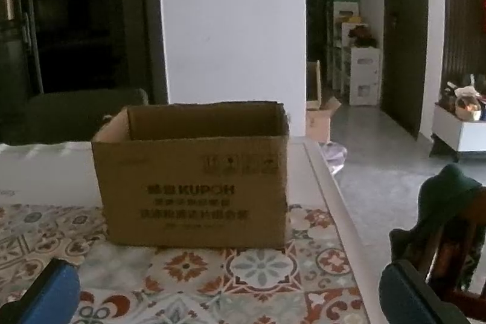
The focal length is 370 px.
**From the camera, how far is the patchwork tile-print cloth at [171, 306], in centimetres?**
That's 37 cm.

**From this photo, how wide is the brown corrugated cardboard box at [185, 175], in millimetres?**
I'd estimate 223 mm.

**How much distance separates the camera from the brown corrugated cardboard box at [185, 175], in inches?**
It's about 16 in away.

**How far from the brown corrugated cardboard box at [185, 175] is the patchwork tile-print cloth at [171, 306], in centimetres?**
They're about 15 cm apart.

